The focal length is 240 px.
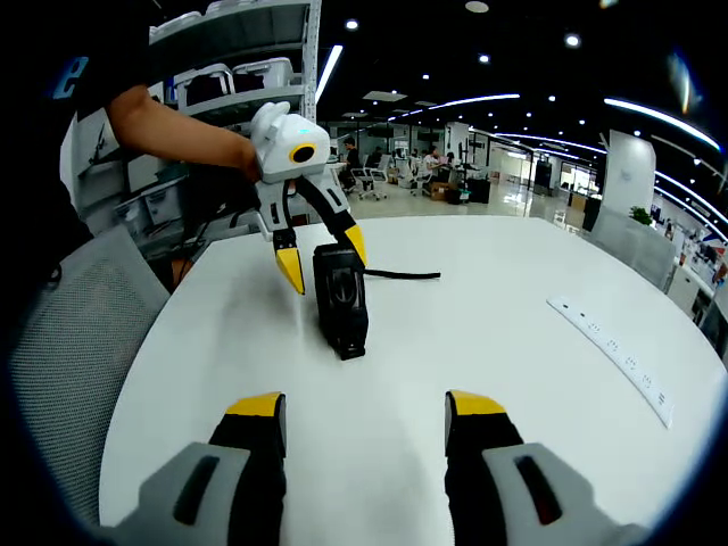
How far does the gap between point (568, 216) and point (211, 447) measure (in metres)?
5.753

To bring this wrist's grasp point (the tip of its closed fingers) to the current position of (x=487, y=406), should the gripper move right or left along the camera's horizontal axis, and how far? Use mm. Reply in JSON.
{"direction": "right", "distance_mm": 47}

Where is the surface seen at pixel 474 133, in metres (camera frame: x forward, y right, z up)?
(4.926, 2.749, 3.827)

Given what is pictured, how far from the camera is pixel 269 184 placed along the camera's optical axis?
0.239 m

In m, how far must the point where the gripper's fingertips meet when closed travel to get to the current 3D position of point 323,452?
0.071

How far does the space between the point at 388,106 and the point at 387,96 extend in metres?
0.632

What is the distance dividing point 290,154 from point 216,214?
0.971 metres

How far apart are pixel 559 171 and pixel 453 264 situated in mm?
6829

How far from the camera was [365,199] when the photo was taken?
4.336m

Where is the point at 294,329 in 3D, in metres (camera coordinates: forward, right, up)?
(0.255, -0.083, -0.053)

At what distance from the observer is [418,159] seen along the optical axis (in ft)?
15.607

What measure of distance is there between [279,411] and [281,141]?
21.9 cm

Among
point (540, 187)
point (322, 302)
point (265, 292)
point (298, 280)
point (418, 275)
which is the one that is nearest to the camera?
point (322, 302)

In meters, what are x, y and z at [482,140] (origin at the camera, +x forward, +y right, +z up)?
(4.974, 2.978, 3.679)

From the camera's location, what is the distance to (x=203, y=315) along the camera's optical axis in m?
0.266

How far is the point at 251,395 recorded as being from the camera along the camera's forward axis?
17.6 centimetres

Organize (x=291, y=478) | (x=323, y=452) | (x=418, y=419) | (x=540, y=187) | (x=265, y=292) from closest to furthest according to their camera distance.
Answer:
(x=291, y=478)
(x=323, y=452)
(x=418, y=419)
(x=265, y=292)
(x=540, y=187)

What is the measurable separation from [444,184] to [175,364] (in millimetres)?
4819

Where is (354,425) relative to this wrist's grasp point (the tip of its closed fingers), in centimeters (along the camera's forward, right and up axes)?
(3.4, -1.5, -4.8)

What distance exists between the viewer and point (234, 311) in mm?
279

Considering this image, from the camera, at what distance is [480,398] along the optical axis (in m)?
0.091

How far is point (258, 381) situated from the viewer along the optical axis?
7.48 inches

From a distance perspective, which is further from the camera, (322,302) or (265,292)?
(265,292)

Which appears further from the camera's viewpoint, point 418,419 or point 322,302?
point 322,302

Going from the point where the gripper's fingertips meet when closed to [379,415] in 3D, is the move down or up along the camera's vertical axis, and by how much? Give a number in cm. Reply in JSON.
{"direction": "down", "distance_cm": 4.3}

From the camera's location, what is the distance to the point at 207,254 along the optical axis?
44.9 centimetres

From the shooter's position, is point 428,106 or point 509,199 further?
point 428,106
